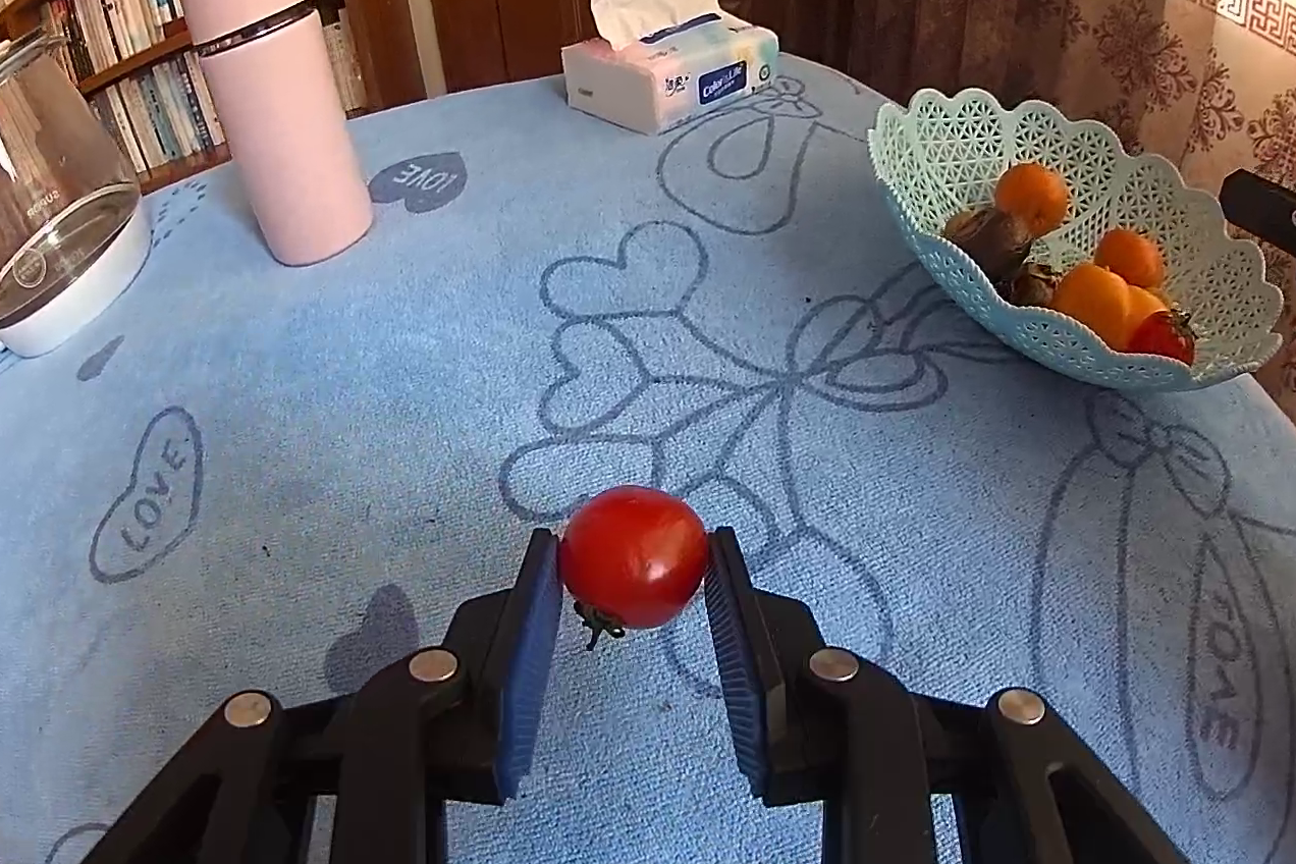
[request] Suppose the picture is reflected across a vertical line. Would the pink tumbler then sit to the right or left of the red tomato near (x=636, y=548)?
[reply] Right
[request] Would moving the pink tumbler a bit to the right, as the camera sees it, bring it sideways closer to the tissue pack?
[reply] Yes
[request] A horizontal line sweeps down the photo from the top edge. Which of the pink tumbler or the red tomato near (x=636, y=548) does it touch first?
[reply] The pink tumbler
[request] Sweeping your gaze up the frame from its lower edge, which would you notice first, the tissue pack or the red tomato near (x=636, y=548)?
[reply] The red tomato
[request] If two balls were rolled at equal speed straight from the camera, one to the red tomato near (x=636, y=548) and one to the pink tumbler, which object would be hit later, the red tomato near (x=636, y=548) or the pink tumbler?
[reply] The pink tumbler
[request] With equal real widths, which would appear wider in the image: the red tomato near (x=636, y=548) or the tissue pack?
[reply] The red tomato
